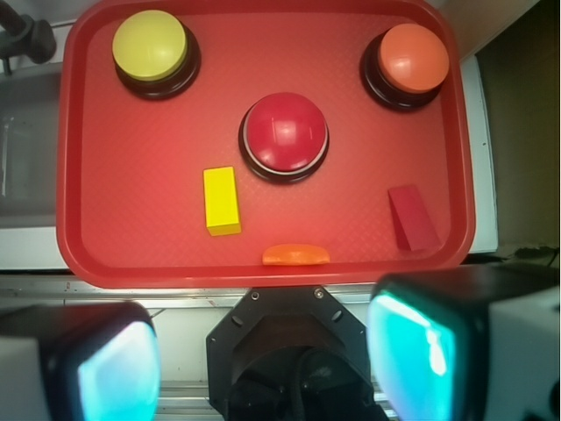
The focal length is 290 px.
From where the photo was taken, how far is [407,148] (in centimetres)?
29.6

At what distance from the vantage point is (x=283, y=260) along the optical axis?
27.1 centimetres

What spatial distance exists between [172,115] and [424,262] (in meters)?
0.29

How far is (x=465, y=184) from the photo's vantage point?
0.28 m

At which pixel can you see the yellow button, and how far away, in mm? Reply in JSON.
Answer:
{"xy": [151, 46], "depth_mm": 268}

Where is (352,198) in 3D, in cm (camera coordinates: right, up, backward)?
(8.7, 1.6, -29.2)

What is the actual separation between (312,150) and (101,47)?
0.843 ft

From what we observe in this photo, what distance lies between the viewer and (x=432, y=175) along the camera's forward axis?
11.62 inches

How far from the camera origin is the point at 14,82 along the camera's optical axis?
307 millimetres

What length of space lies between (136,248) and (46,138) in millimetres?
166

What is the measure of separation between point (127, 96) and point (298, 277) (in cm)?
25.5

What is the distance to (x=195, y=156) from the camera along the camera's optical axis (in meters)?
0.29

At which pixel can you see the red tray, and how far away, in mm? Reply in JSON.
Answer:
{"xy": [351, 254], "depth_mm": 288}

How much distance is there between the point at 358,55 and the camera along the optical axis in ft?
0.99

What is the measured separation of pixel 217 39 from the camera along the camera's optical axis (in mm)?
301

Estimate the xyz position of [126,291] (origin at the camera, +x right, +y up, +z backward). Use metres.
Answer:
(-0.139, -0.076, -0.282)
